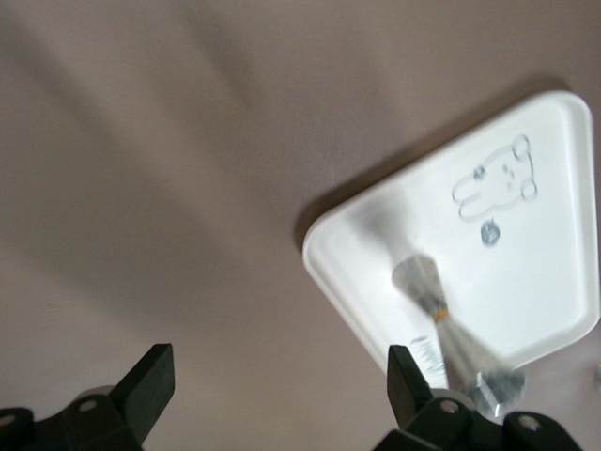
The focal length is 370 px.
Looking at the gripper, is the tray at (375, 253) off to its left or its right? right
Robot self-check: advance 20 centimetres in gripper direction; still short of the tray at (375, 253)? nope
